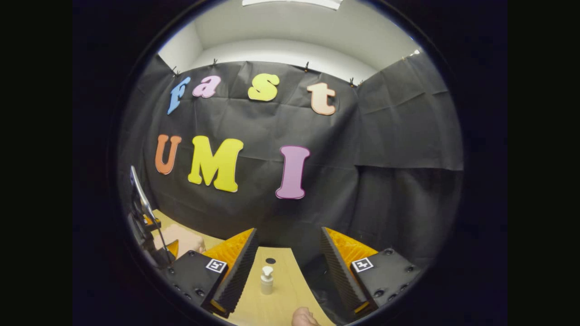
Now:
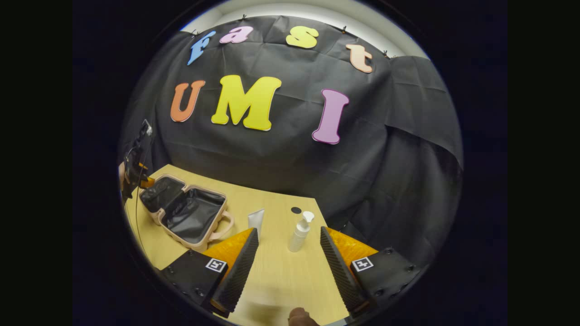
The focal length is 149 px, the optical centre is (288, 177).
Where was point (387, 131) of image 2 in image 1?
[358, 170]
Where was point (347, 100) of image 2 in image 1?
[308, 153]
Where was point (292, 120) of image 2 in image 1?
[256, 180]
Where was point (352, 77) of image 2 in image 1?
[313, 124]
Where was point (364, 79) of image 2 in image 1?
[326, 124]
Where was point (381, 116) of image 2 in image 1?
[350, 156]
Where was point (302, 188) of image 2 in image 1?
[278, 240]
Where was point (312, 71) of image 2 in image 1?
[272, 126]
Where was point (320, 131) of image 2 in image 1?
[283, 188]
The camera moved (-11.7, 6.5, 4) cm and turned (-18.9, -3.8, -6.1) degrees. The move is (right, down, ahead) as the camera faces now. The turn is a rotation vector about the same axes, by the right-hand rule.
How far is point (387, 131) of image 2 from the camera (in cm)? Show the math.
Same point in image 1: (358, 170)
Lens distortion: too large to triangulate
Depth by eye ≈ 78.3 cm
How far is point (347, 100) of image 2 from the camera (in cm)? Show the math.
Same point in image 1: (308, 153)
Lens distortion: too large to triangulate
Depth by eye ≈ 65.4 cm
